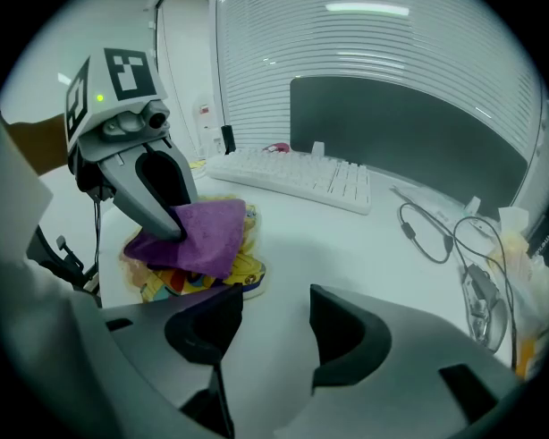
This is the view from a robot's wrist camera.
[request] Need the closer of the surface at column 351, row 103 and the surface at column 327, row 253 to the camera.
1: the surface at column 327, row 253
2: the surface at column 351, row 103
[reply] 1
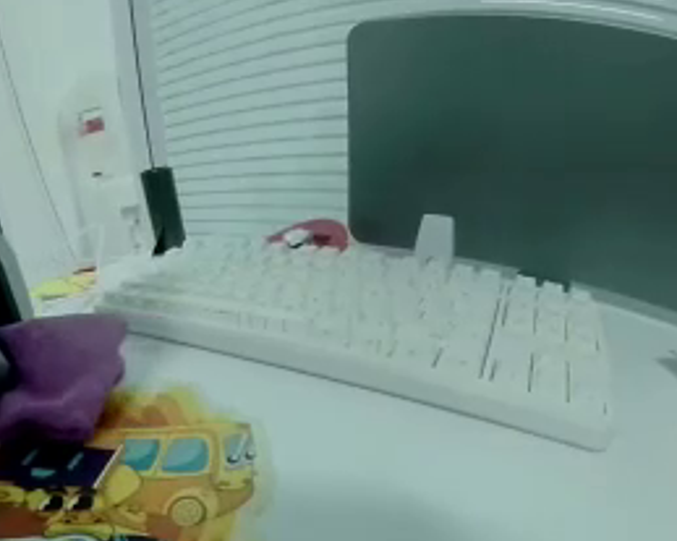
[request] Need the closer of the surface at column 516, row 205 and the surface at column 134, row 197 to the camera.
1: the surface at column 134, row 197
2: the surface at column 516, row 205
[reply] 2
